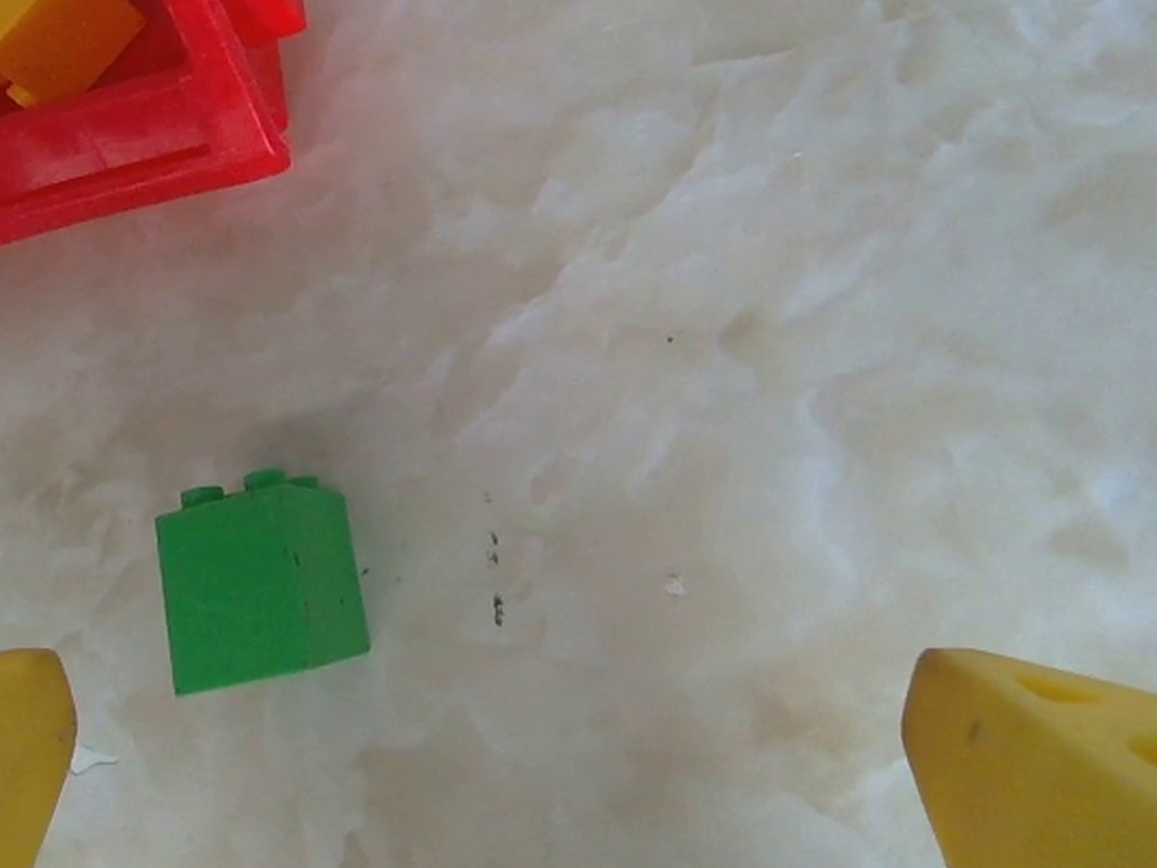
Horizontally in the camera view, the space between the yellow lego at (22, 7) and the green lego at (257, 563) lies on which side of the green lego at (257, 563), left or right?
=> Left.
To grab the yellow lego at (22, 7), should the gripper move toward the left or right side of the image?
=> Left.
